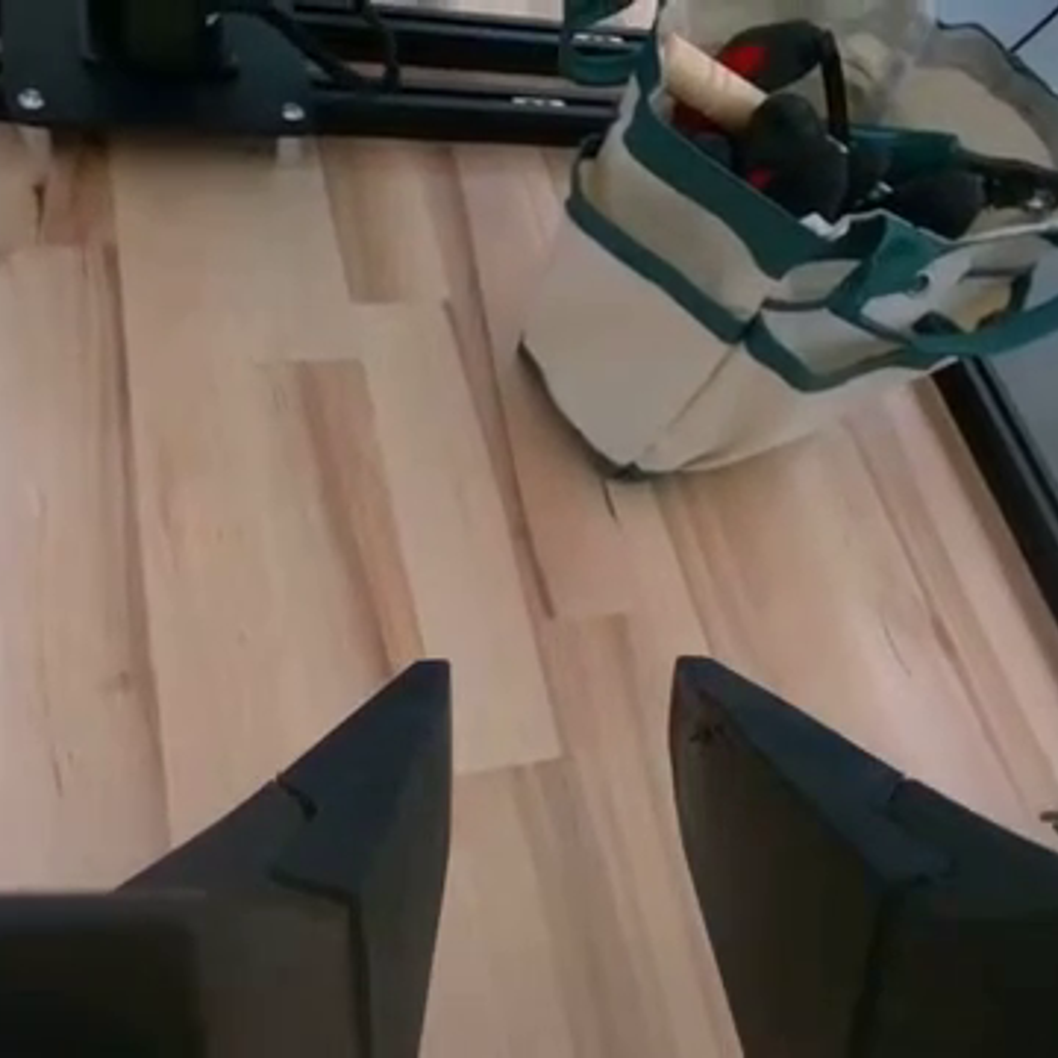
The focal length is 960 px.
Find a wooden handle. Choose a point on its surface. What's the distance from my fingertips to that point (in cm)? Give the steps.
Where the fingertips would meet: at (574, 695), depth ≈ 10.9 cm
Wooden handle: at (706, 86), depth ≈ 30.3 cm
Ahead = object depth - fingertip depth = 30.3 - 10.9 = 19.4 cm
Right of the fingertips ≈ 6.1 cm
Down from the fingertips ≈ -16.1 cm
Straight-line distance = sqrt(ahead^2 + right^2 + down^2) = sqrt(19.4^2 + 6.1^2 + (-16.1)^2) = 25.9 cm
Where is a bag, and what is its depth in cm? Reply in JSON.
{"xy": [727, 321], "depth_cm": 29.8}
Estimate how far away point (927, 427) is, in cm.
46.9
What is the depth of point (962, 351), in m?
0.33
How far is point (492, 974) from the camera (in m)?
0.30
